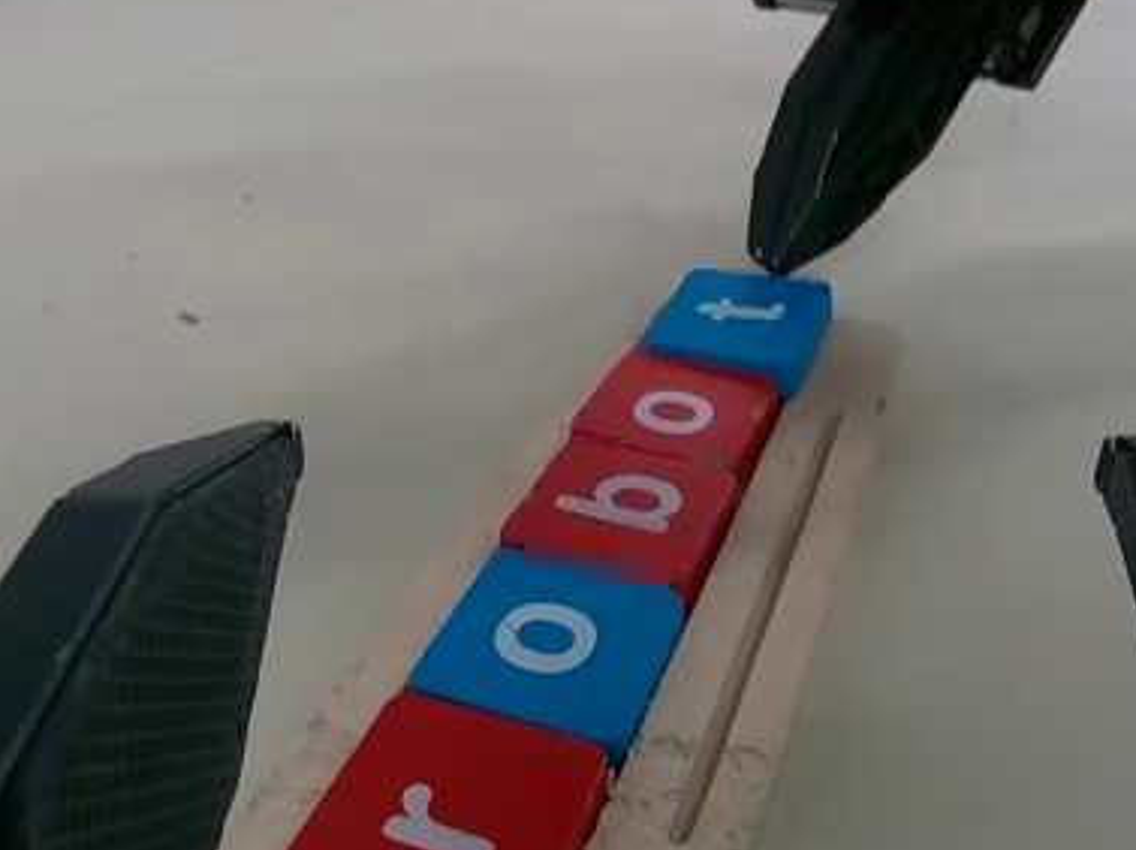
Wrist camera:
To bring the blue block at [549, 646] into the middle of the view after focusing on the thin groove at [757, 619], should I tell the operator to pan left or right? Answer in JSON. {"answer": "left"}
Shifting my gaze from the blue block at [549, 646] to the thin groove at [757, 619] in this shot, do my eyes move right or left? Answer in JSON. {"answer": "right"}
